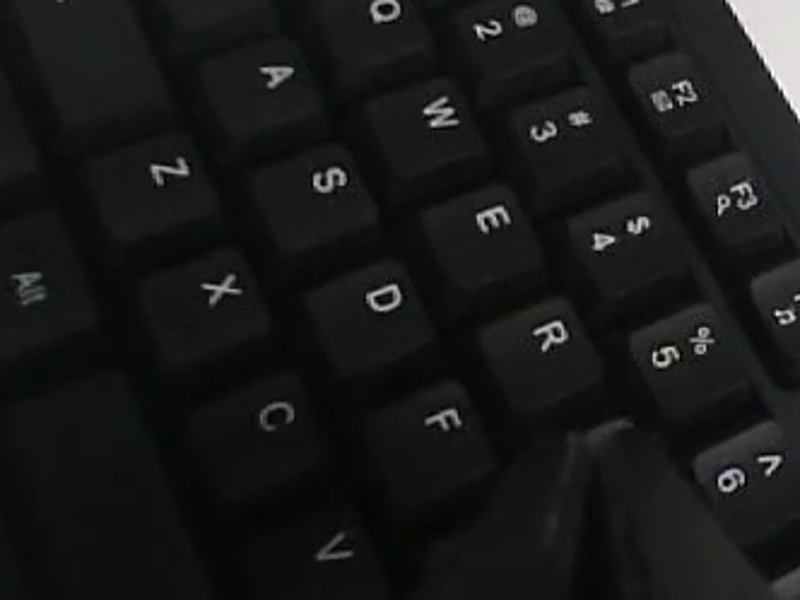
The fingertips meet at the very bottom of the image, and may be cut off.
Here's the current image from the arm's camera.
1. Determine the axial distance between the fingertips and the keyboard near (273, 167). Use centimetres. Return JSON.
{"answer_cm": 6.0}
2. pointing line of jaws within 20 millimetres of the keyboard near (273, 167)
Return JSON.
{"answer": false}
